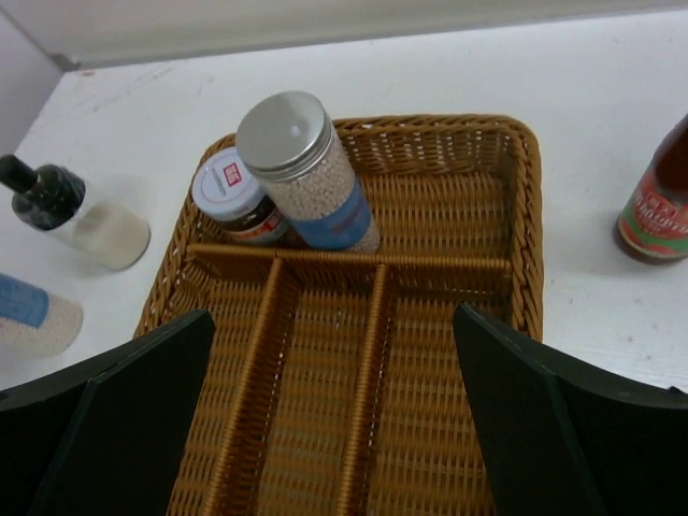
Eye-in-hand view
### Compared with the jaws, is the sauce bottle at (650, 230) on the left or the right?
right

### how far forward along the gripper's axis is the sauce bottle at (650, 230) relative to the finger tips
I need it in cm.
10.8 centimetres

